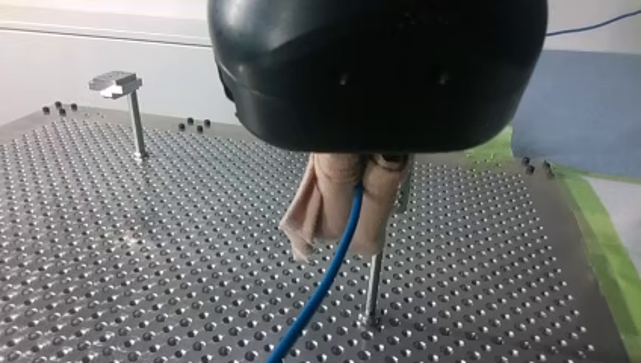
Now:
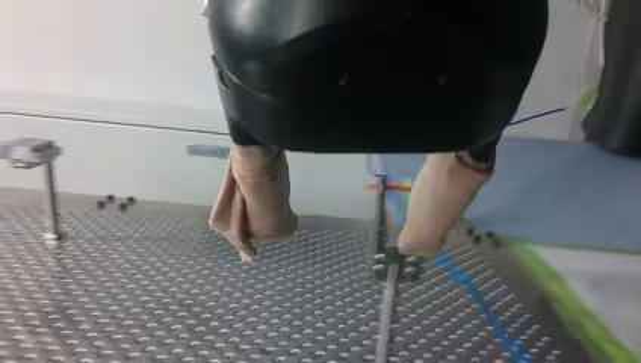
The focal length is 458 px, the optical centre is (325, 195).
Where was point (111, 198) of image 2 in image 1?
[190, 121]
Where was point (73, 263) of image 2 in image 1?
[154, 178]
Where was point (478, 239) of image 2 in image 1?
[532, 169]
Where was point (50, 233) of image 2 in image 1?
[136, 152]
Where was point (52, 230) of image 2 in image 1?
[137, 149]
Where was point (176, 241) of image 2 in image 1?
[238, 162]
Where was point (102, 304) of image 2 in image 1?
[172, 213]
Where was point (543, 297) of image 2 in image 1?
[577, 231]
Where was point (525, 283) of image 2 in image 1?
[563, 216]
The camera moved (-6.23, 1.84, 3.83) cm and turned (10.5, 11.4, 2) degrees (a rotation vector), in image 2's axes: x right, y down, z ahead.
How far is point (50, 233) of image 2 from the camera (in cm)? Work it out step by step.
Match in image 1: (136, 152)
Lens distortion: small
Corrected for the turn = (136, 152) rotated by (-10.5, -11.4, -2) degrees = (18, 245)
Parallax in x = 18 - 50 = -32 px
Pixels from centre = 18 - 325 = -307 px
Depth = (focal length · move right - pixels from centre · move ahead) / parallax = (458 · (-6.23) - (-307) · 3.83) / (-32) = (-2853.34 - (-1175.81)) / (-32) = -1677.53 / (-32) = 52.4 cm
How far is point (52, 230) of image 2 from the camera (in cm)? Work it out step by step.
Match in image 1: (137, 149)
Lens distortion: small
Corrected for the turn = (137, 149) rotated by (-10.5, -11.4, -2) degrees = (19, 242)
Parallax in x = 19 - 52 = -33 px
Pixels from centre = 19 - 325 = -306 px
Depth = (focal length · move right - pixels from centre · move ahead) / parallax = (458 · (-6.23) - (-306) · 3.83) / (-33) = (-2853.34 - (-1171.98)) / (-33) = -1681.36 / (-33) = 51.0 cm
